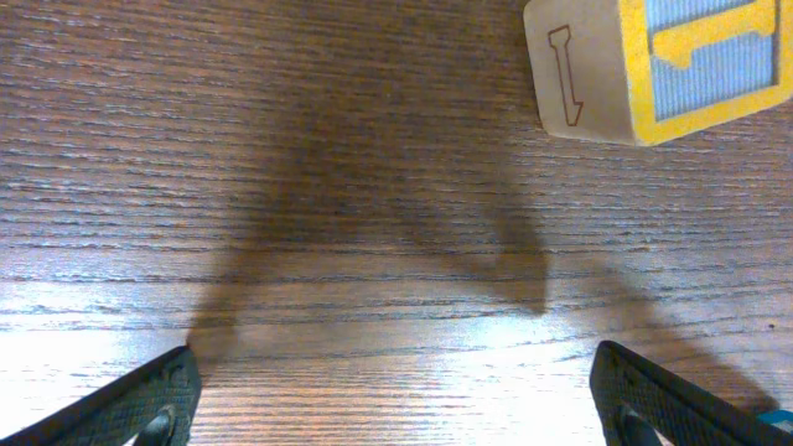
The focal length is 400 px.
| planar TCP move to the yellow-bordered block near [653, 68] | right by 0.042 meters and up by 0.066 meters |
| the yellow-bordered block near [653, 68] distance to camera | 0.064 meters |
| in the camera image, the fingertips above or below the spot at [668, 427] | above |
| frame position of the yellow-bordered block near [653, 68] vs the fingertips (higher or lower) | higher |
